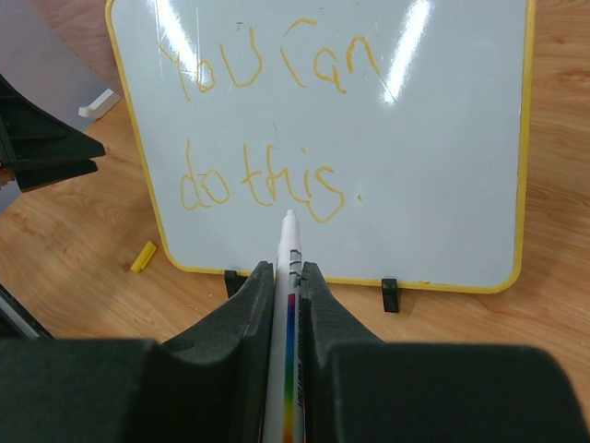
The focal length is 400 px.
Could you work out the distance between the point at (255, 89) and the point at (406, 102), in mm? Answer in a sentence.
I'd say 125 mm.
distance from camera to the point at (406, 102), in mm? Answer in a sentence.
The depth is 289 mm.
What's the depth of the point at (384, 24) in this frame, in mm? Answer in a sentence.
I'd say 276 mm.
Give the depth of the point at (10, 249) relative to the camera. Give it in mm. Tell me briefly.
About 623 mm.
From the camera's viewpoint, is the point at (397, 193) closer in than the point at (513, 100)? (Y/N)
N
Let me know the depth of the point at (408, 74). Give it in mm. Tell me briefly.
Close to 281 mm.
